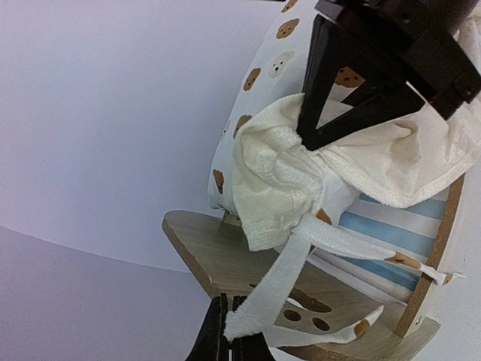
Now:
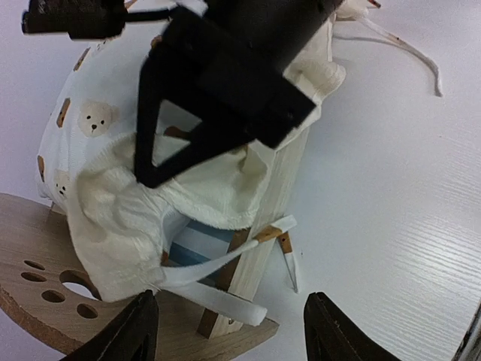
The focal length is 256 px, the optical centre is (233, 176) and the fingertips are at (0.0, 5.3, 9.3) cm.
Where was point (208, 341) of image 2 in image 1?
[402, 341]
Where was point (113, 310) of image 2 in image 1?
[338, 320]
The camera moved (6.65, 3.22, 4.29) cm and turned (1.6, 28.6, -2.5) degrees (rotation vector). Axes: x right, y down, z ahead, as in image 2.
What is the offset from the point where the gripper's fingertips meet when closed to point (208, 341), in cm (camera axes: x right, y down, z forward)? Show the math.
In image 1: (402, 341)
Lens distortion: too large to triangulate
Depth by eye ≈ 15.5 cm
Right of the camera ≈ -1.8 cm
Down from the camera ≈ 11.7 cm
From the fingertips = (right, down, depth) - fingertips = (-1.8, 11.7, 15.5) - (0.0, 5.3, 9.3) = (-1.8, 6.4, 6.2) cm
Between the fingers? no
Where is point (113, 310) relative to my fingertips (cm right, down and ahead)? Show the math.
In image 1: (338, 320)
Lens distortion: too large to triangulate
Depth by eye ≈ 14.1 cm
Right of the camera ≈ -8.0 cm
Down from the camera ≈ 8.9 cm
From the fingertips = (right, down, depth) - fingertips = (-8.0, 8.9, 14.1) - (0.0, 5.3, 9.3) = (-8.0, 3.6, 4.8) cm
Between the fingers? no
